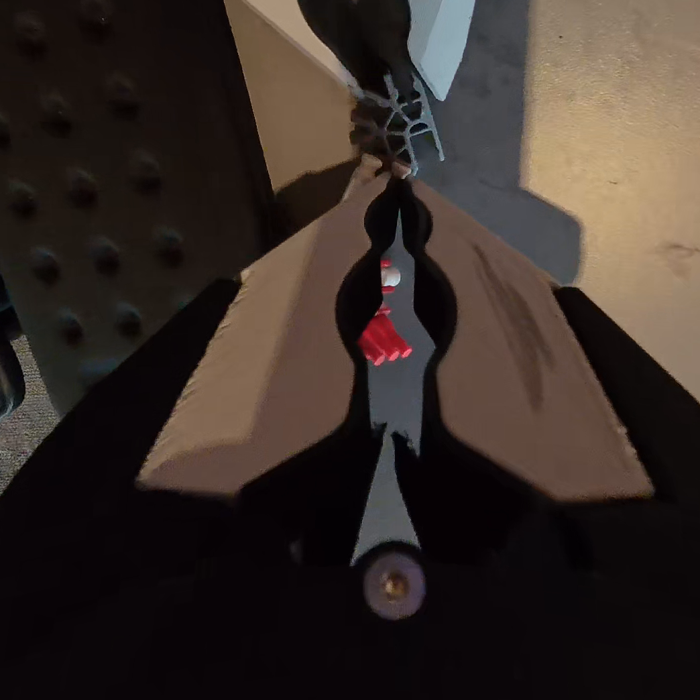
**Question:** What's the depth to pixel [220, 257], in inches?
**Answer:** Close to 6.3 in.

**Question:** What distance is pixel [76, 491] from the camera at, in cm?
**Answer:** Close to 7.1 cm.

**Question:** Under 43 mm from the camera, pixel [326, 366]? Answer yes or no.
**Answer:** no

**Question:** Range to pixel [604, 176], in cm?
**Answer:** Approximately 13.7 cm.

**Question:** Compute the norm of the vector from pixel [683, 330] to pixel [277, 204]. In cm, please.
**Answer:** approx 12.8 cm

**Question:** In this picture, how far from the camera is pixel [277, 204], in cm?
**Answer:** 17.0 cm, roughly.

